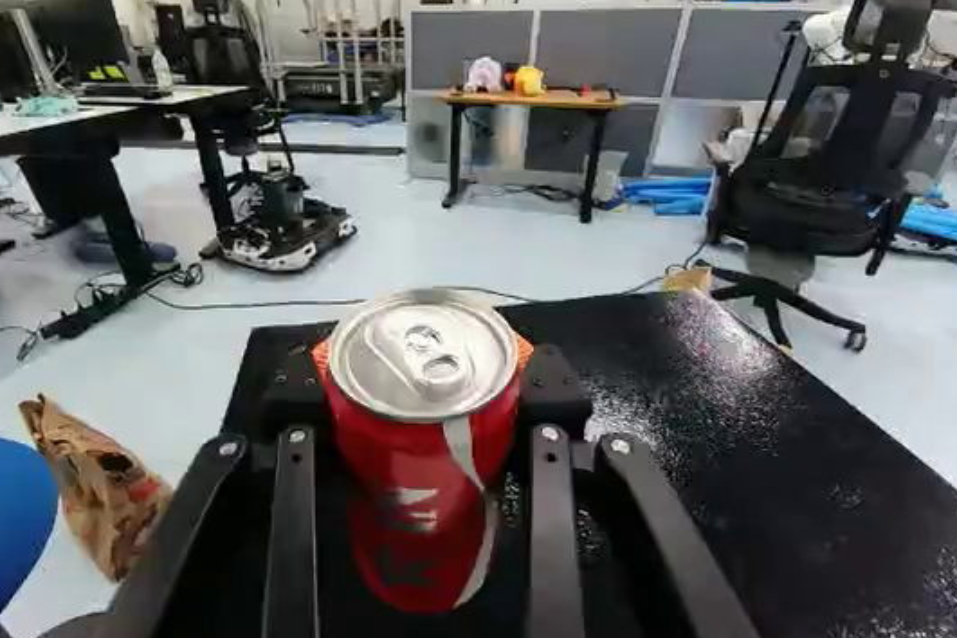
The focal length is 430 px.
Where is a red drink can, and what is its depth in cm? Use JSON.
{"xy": [417, 368], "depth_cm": 13.0}
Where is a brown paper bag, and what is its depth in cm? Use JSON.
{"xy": [112, 498], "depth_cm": 83.9}
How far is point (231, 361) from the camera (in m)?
1.527
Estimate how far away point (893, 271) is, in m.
2.121
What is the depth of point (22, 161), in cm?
242.1
